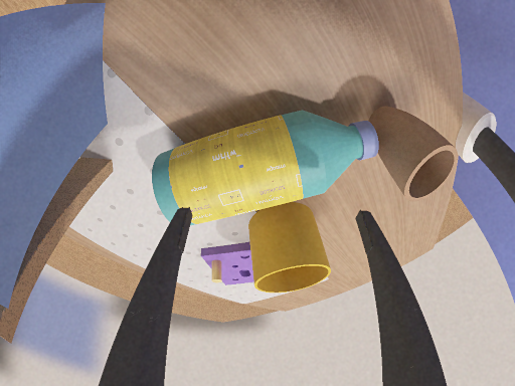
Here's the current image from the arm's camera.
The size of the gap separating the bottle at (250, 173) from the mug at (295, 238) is 54 mm.
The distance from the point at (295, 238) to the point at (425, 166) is 146 mm.
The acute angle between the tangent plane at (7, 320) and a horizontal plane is 90 deg.
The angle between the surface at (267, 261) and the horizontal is 90 deg.
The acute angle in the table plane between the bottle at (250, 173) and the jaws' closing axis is 15 deg.
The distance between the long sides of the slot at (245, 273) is 18 mm.
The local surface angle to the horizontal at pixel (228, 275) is 1 deg.
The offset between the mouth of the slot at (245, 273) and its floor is 12 mm.
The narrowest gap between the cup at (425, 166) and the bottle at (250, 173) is 9 mm.
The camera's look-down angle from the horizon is 44 deg.
